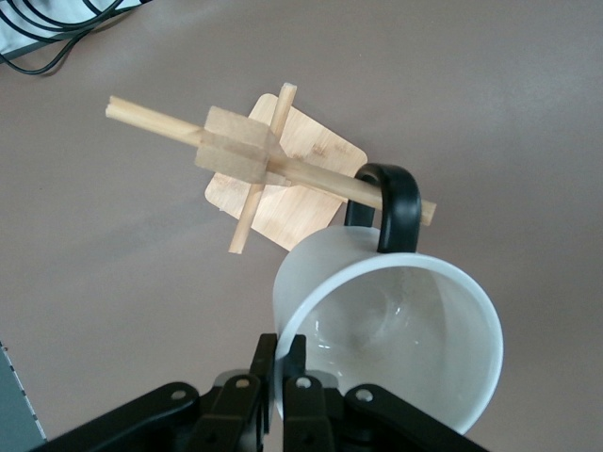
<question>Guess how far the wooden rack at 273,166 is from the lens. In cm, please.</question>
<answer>About 17.7 cm.</answer>
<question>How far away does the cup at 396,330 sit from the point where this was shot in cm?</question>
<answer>About 21.7 cm.</answer>
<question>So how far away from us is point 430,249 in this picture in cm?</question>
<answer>About 49.2 cm.</answer>
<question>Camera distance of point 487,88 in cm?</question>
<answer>About 46.9 cm.</answer>
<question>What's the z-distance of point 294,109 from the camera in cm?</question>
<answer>About 46.5 cm.</answer>
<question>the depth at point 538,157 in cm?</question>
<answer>About 47.7 cm.</answer>
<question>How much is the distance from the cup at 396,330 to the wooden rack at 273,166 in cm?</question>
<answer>About 12.1 cm.</answer>
